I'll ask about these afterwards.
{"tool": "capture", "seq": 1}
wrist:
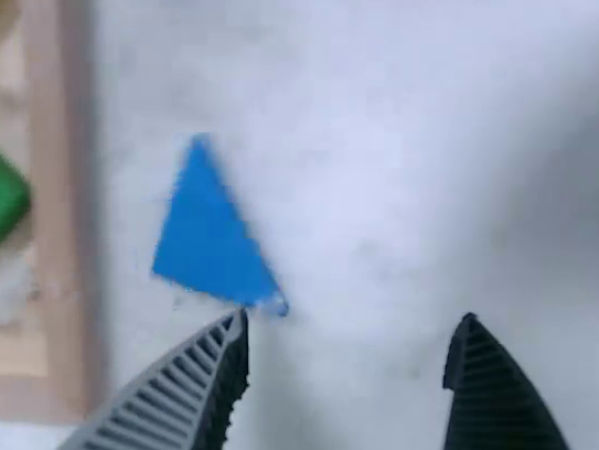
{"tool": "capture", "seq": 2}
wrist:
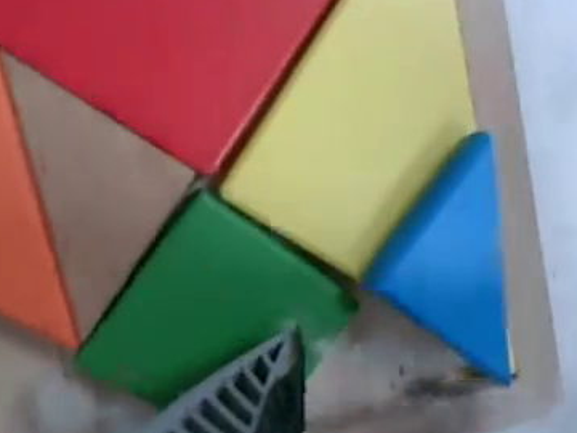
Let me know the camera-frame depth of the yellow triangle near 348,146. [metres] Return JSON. {"answer_m": 0.129}
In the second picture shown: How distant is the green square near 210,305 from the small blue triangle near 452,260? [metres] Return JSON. {"answer_m": 0.044}
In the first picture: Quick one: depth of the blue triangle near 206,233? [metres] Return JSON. {"answer_m": 0.117}
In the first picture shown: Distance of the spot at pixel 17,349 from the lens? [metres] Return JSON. {"answer_m": 0.131}
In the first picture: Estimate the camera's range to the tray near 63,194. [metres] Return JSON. {"answer_m": 0.117}
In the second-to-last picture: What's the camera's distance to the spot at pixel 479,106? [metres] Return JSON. {"answer_m": 0.108}
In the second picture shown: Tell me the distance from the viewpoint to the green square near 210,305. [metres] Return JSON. {"answer_m": 0.127}
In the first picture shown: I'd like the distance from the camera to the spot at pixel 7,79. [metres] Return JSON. {"answer_m": 0.115}
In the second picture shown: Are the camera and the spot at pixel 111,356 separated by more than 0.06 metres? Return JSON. {"answer": true}
